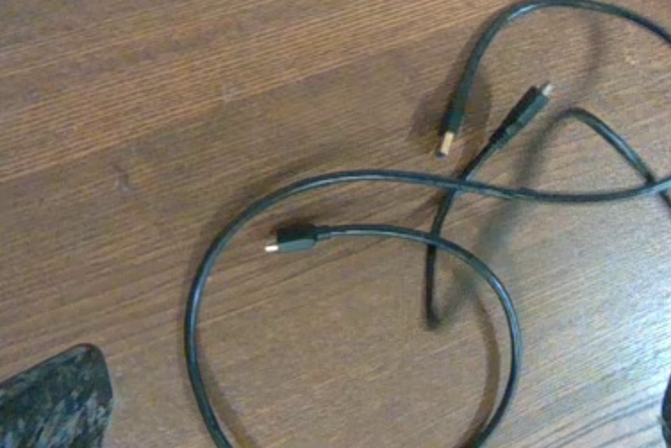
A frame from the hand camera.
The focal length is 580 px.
Distance, please: fingertips to the small plug at (297,238). Tell me briefly. 22.1 centimetres.
